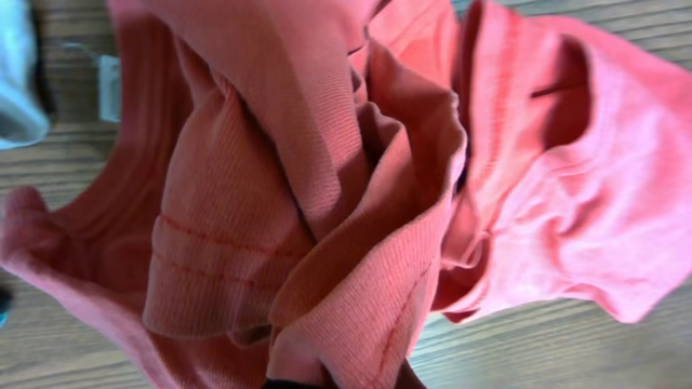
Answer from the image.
- At what distance from the camera does the surface at (x=248, y=95) appear in cm? A rough figure will do.
- 13 cm
- At what distance from the camera does the surface at (x=597, y=164) appear in cm? A rough figure will do.
- 22 cm
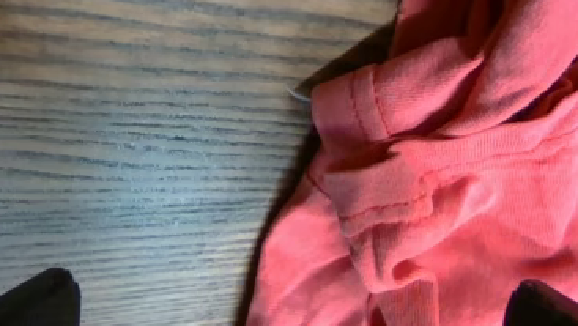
- At what distance from the camera does the surface at (x=413, y=59) appear in cm? A rough figure will do.
- 13 cm
- At what distance from the camera does the surface at (x=522, y=229) appear in cm? A rough figure will do.
- 16 cm
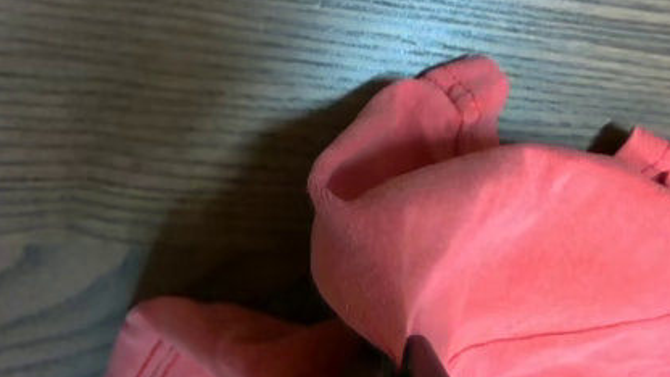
- At what distance from the camera does the surface at (x=92, y=118) appear in cm? A rough figure will do.
- 17 cm
- At what distance from the camera does the surface at (x=79, y=192) appear in cm? A rough figure will do.
- 17 cm
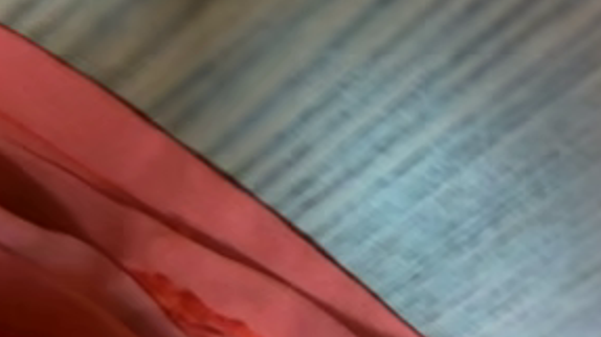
- At what distance from the camera does the surface at (x=444, y=331) appear in cm? A rough figure will do.
- 13 cm
- At what distance from the camera does the surface at (x=143, y=42) appear in cm? A rough figure will do.
- 10 cm
